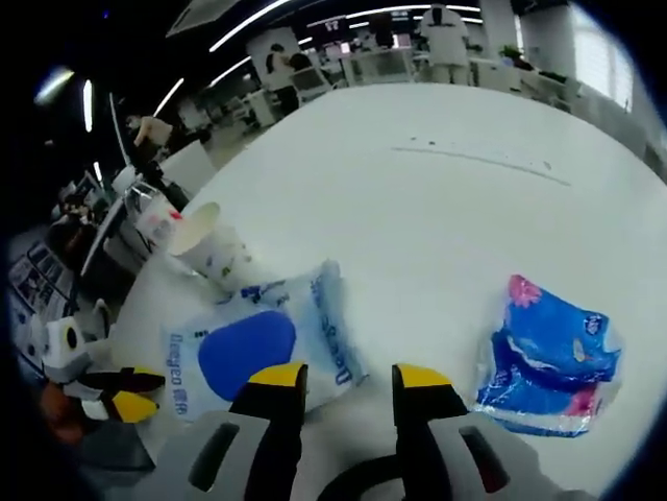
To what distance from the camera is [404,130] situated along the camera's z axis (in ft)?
1.148

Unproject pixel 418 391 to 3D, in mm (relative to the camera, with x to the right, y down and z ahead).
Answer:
(33, 58, 81)

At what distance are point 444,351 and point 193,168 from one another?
6.481 feet

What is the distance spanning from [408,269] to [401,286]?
1.7 cm

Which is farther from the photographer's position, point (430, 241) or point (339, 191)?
point (339, 191)

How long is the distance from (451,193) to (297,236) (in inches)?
7.31

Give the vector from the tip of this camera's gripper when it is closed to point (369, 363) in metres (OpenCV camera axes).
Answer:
(0.007, 0.020, 0.020)

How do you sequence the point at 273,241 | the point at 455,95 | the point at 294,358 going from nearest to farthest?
the point at 294,358
the point at 273,241
the point at 455,95

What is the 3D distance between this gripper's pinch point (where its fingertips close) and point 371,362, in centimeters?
2.9

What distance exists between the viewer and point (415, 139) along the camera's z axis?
1.046ft

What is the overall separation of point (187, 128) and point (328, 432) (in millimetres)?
5294

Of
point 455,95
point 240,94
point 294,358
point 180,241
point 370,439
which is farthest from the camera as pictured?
point 240,94

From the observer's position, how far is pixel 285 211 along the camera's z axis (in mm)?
284

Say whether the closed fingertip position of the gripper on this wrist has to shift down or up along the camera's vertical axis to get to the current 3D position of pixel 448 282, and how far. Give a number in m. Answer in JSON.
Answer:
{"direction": "up", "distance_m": 0.037}

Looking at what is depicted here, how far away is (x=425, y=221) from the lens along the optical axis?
21.1 centimetres

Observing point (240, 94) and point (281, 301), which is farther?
point (240, 94)

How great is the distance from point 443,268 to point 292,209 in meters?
0.201

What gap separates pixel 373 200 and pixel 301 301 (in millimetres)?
143

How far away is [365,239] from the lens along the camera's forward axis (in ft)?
0.715

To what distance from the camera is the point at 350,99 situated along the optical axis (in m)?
0.588

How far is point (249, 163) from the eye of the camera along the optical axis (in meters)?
0.450

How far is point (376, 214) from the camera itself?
0.234m

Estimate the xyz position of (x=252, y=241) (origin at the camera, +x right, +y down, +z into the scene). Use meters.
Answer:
(-0.117, -0.024, 0.266)

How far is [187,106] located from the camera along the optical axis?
114.08 inches

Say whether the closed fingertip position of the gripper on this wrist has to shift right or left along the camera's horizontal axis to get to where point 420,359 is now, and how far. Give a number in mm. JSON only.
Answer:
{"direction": "right", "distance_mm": 44}

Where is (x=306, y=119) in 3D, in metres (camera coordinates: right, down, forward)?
(-0.108, -0.414, 0.547)

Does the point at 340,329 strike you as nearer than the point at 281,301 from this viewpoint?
Yes
